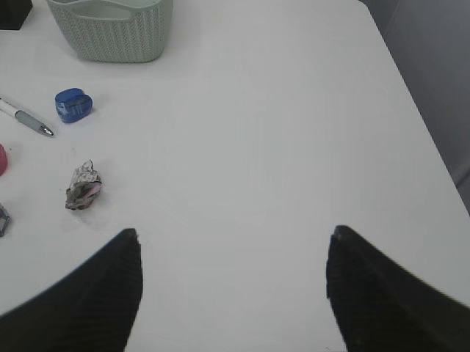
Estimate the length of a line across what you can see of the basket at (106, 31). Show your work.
True size ≈ 13.5 cm
Opposite edges: (62, 31), (168, 31)
Size in the image = 168 - 62 = 106 px
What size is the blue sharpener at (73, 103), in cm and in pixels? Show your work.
True size ≈ 3.6 cm
Opposite edges: (67, 90), (80, 118)
Size in the image = √((80 - 67)² + (118 - 90)²) = 31 px
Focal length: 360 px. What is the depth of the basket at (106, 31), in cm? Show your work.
Depth = focal length × true size / size in the image = 360 × 13.5 / 106 = 45.8 cm
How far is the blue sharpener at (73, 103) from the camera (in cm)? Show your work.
Depth = focal length × true size / size in the image = 360 × 3.6 / 31 = 41.8 cm
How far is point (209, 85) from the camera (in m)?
0.50
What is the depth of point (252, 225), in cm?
37.3
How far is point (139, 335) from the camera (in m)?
0.30
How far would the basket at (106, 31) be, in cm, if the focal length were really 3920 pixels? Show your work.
Depth = focal length × true size / size in the image = 3920 × 13.5 / 106 = 499.2 cm
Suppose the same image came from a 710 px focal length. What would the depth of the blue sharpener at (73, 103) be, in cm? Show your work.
Depth = focal length × true size / size in the image = 710 × 3.6 / 31 = 82.5 cm
